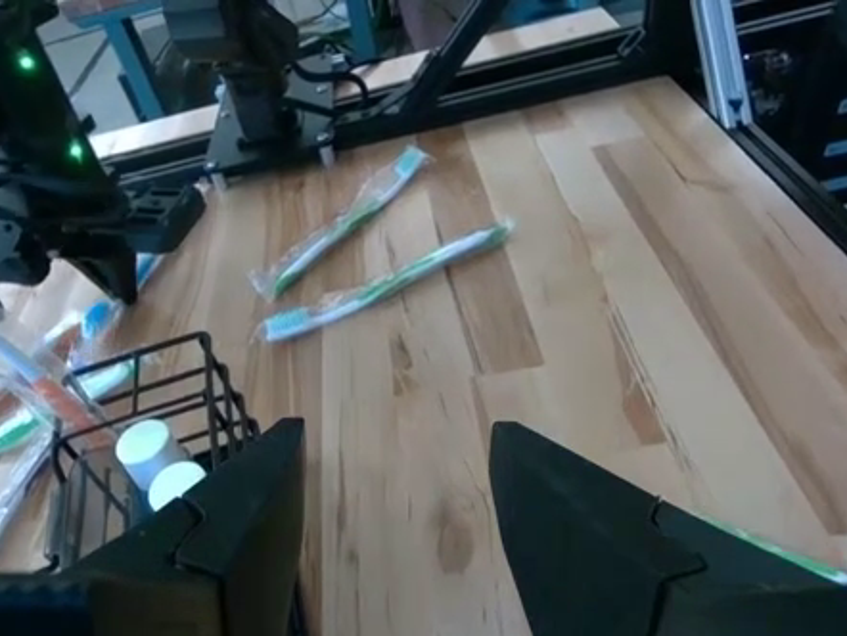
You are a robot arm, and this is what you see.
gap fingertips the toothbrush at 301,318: 31.9cm
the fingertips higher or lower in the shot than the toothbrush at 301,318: lower
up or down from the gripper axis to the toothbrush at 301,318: down
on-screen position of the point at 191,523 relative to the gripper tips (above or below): below
